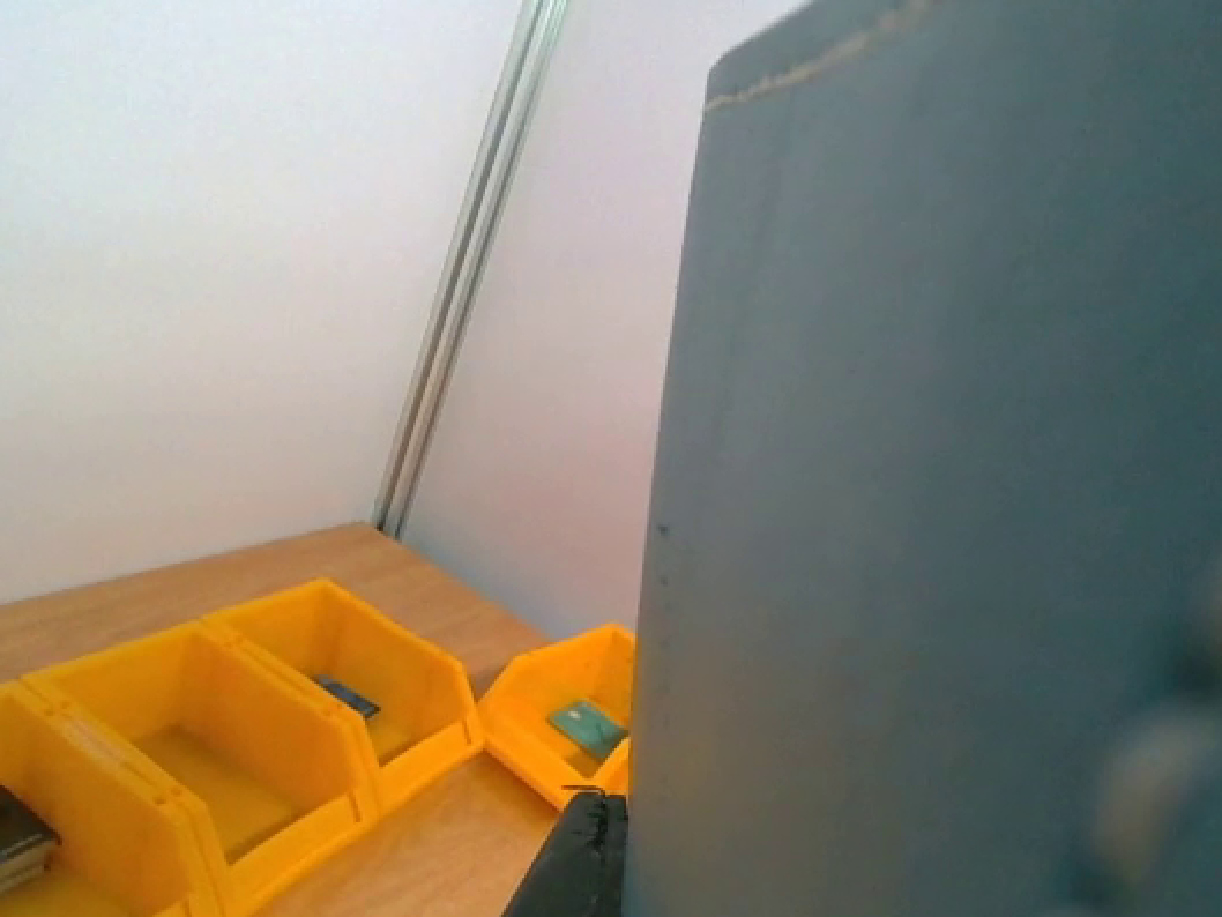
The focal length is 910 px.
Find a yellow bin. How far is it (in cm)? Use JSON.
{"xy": [315, 629], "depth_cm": 69.8}
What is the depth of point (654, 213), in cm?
84.1
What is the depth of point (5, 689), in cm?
48.7
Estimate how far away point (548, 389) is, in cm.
91.9
